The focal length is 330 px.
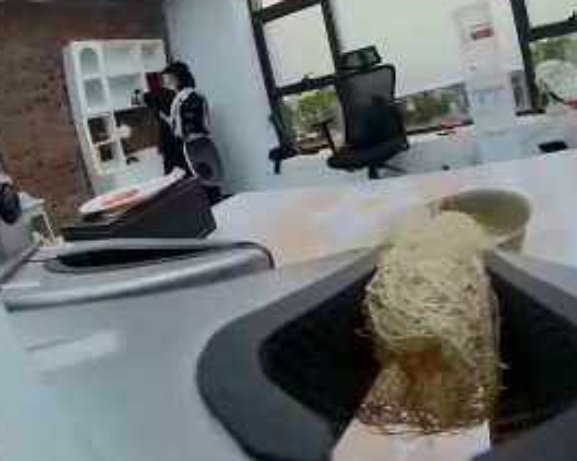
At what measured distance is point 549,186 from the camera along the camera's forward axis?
0.332 meters

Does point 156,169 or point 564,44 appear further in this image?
point 156,169

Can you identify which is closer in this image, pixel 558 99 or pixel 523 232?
pixel 523 232

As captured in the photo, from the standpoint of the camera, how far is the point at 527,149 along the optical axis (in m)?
1.891

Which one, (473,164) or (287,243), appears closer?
(287,243)

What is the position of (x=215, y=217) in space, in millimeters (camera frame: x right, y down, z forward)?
(-144, -22, 719)

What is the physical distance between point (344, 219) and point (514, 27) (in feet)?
8.213

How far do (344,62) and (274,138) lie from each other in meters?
1.241

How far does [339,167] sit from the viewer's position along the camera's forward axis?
2219 millimetres

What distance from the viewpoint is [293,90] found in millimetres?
3212

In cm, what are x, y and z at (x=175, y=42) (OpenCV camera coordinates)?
(-142.7, -195.3, 356.2)

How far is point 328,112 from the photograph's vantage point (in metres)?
3.101

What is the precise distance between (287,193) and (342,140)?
2.393 metres

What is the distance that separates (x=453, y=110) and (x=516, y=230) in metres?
2.684

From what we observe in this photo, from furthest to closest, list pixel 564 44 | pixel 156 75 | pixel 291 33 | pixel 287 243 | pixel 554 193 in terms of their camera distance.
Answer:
1. pixel 156 75
2. pixel 291 33
3. pixel 564 44
4. pixel 287 243
5. pixel 554 193

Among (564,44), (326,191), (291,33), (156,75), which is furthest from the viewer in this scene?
(156,75)

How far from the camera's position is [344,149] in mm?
2421

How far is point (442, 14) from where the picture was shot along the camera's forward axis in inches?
81.97

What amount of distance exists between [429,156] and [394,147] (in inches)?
12.11

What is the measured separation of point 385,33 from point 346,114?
894mm

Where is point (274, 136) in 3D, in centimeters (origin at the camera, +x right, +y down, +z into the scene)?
(-17.8, -94.1, 349.4)

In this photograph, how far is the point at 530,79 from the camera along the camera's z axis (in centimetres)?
189.1

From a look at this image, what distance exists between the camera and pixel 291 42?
303.0 centimetres
